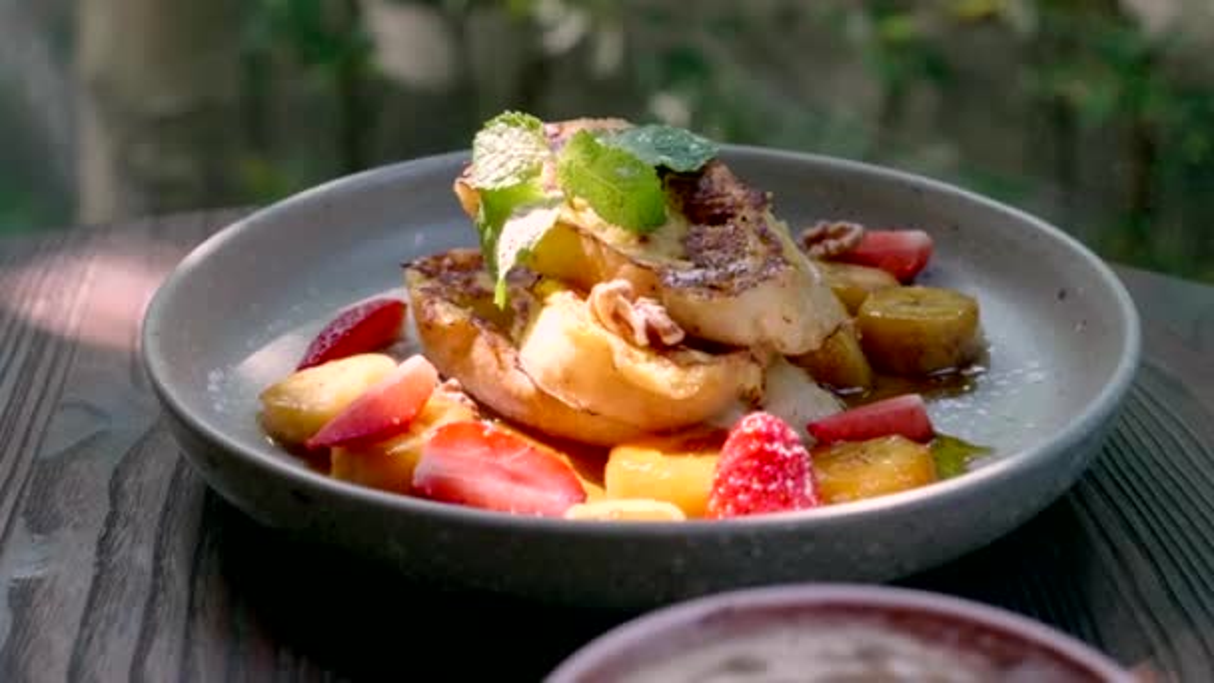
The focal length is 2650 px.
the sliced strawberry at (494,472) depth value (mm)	602
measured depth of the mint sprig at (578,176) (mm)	679
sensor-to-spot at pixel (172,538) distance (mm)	623
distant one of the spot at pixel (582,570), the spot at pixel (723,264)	spot at pixel (723,264)
